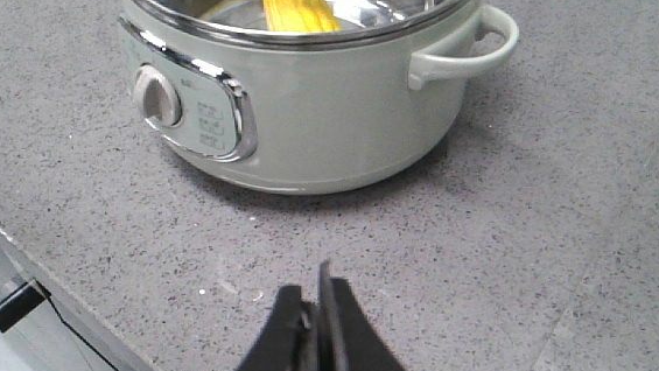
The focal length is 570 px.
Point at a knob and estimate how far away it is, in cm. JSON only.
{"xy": [156, 98], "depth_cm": 34.7}
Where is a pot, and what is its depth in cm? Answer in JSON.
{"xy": [278, 112], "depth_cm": 32.4}
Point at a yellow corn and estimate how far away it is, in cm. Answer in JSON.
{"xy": [296, 7], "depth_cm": 40.8}
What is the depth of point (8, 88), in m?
0.492
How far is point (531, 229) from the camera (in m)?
0.386
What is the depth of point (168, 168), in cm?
42.5
